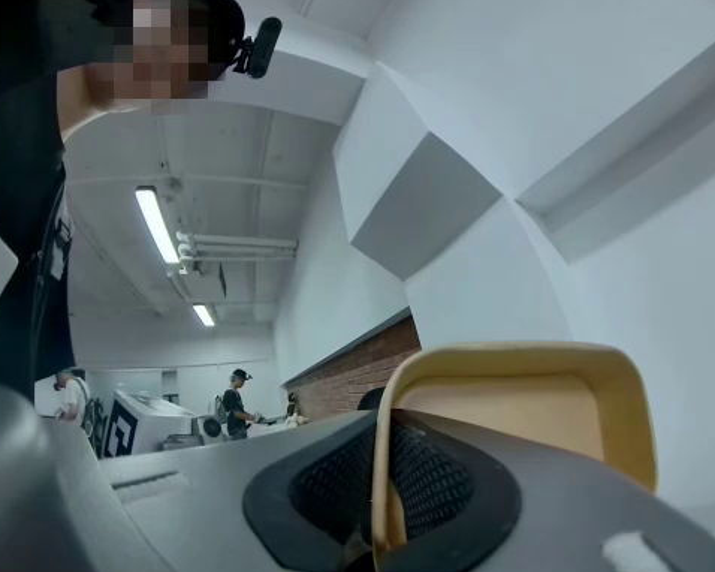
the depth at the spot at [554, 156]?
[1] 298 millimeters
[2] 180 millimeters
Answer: 1
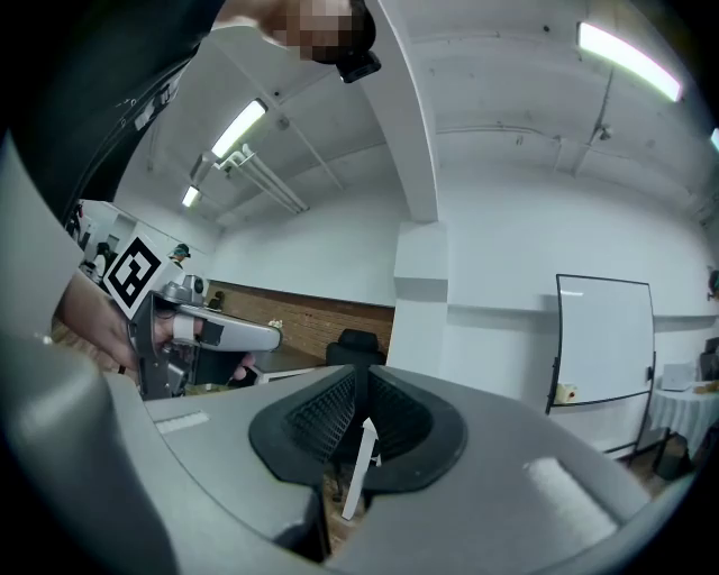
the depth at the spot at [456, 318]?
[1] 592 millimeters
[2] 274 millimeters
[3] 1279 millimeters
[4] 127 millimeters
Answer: 3
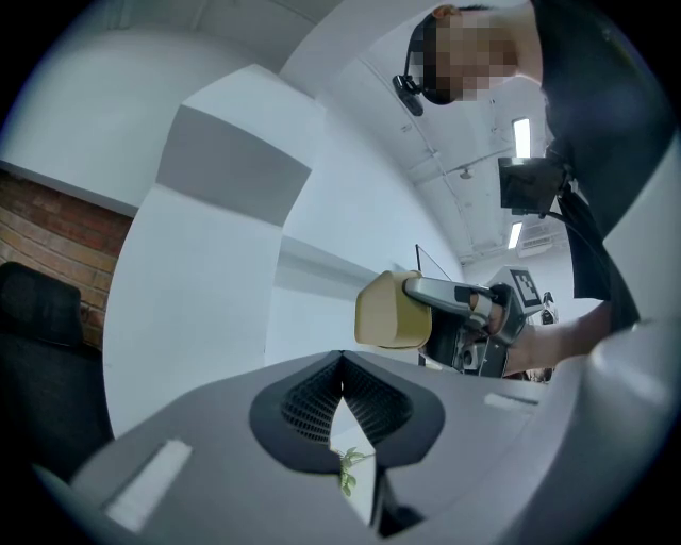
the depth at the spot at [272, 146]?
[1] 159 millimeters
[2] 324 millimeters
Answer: 2
